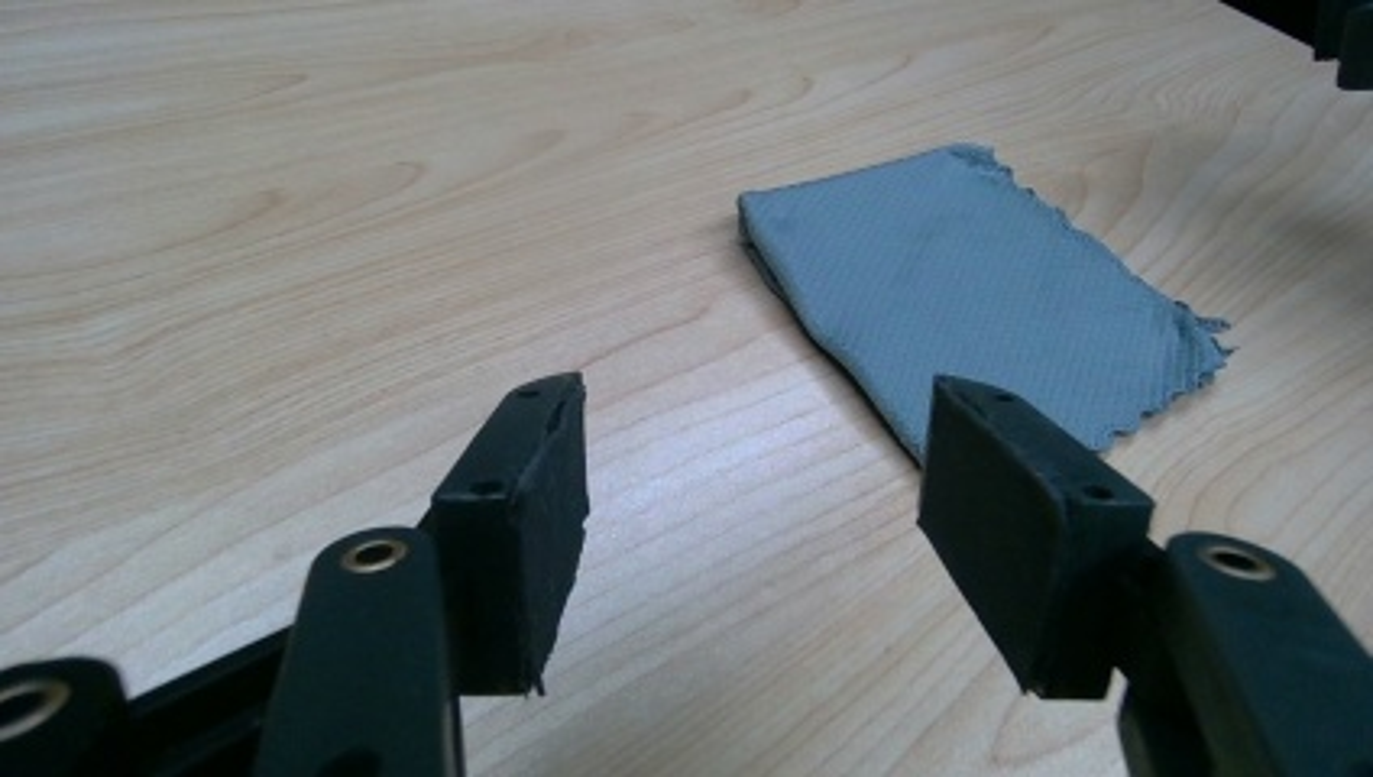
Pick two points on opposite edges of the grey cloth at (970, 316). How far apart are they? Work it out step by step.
True size ≈ 12.2 cm
Endpoints: (793, 186), (1127, 432)
Size in the image = √((1127 - 793)² + (432 - 186)²) = 415 px
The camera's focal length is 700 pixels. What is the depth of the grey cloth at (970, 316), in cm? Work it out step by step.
Distance from the camera = focal length · true size / size in the image = 700 · 12.2 / 415 = 20.6 cm
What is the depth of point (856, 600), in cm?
15.3
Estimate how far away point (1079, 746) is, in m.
0.14
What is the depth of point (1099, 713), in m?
0.14
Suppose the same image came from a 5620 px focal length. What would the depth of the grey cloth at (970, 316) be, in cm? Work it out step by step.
Distance from the camera = focal length · true size / size in the image = 5620 · 12.2 / 415 = 165.2 cm
